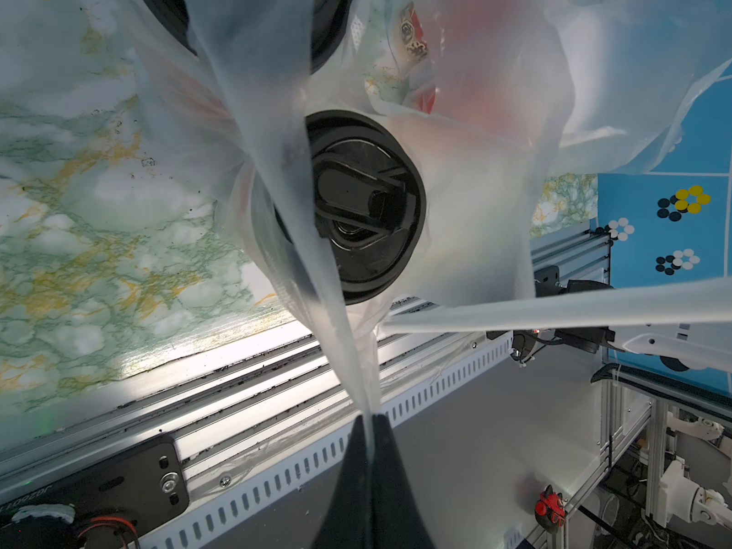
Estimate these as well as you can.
**How far is the spot at pixel 655,395 from me, looking through this camera?**
641 millimetres

**distance camera the spot at pixel 230,490**
316 millimetres

**Quick one: depth of the spot at pixel 719,233?**
543 millimetres

**Is it the spot at pixel 716,463 or the spot at pixel 588,228 that's farther from the camera?**
The spot at pixel 716,463

**How much is the distance from the spot at pixel 142,163 to the spot at pixel 230,490?**
297 millimetres

**Could you check if the spot at pixel 4,259 is closer to the camera than 100 millimetres? Return a boolean.**
False

**What's the distance to the spot at pixel 142,163 from the camera position?**
239 millimetres

